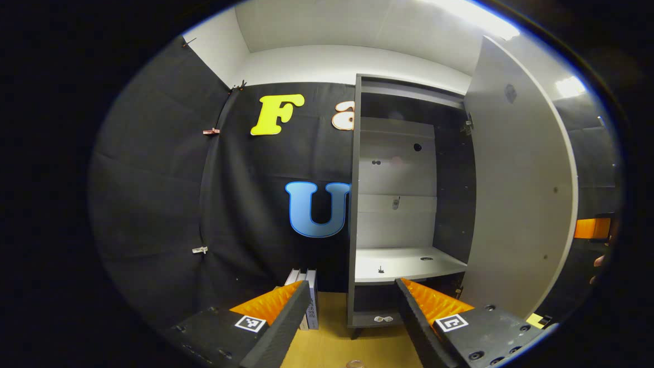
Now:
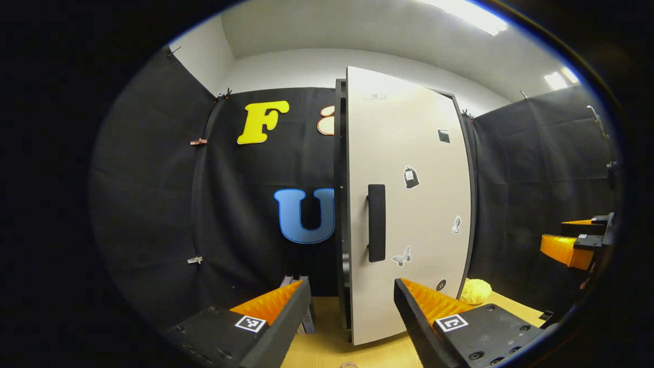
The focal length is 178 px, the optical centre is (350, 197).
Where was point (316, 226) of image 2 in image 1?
[327, 220]
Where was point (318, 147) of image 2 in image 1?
[332, 142]
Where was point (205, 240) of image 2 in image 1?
[212, 230]
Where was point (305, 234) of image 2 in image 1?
[315, 227]
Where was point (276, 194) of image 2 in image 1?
[288, 186]
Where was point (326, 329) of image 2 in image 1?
[330, 326]
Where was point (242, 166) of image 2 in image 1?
[255, 157]
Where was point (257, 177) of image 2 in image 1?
[269, 169]
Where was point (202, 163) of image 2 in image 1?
[214, 153]
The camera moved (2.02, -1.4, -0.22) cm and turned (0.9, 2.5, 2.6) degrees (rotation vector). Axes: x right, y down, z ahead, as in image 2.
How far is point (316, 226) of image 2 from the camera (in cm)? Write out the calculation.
Match in image 1: (327, 220)
Lens distortion: small
With the camera's turn undone = (327, 220) rotated by (-0.9, -2.5, -2.6) degrees = (320, 224)
Shift in x = 320 - 316 = 4 px, too small to triangulate
Depth ≈ 80.5 cm
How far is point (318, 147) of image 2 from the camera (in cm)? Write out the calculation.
Match in image 1: (332, 142)
Lens distortion: too large to triangulate
Depth ≈ 85.0 cm
